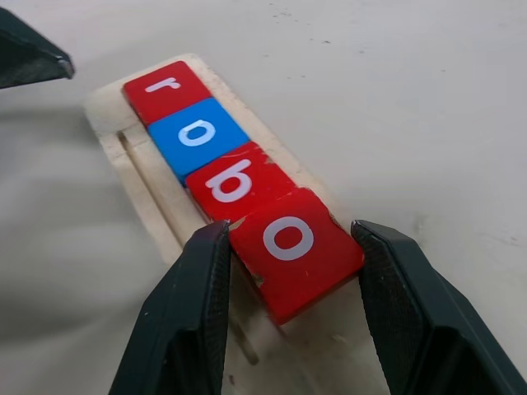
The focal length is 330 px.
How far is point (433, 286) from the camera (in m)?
0.07
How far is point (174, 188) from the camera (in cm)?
12.3
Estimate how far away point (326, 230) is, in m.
0.10
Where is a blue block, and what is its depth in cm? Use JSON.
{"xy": [200, 133], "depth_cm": 12.9}
